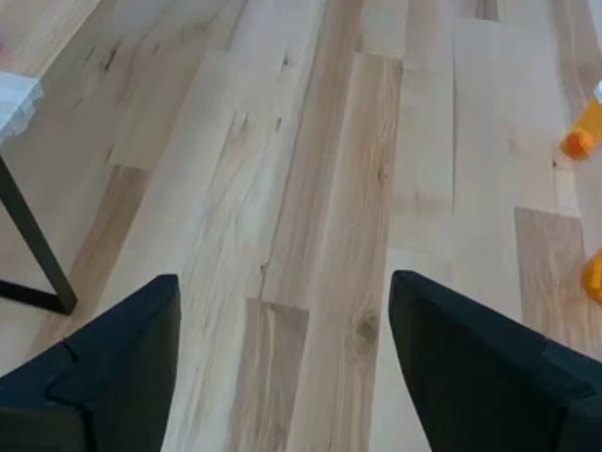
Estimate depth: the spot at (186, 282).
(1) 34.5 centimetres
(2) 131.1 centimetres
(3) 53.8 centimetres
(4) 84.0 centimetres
1
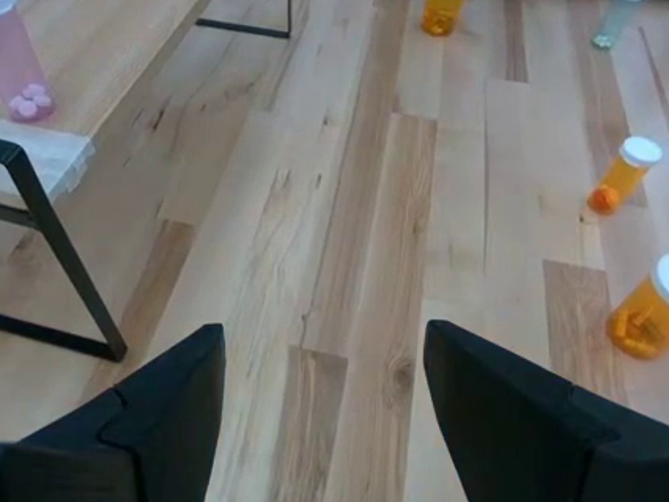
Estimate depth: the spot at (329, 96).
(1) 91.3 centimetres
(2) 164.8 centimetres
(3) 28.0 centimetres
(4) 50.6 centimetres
4
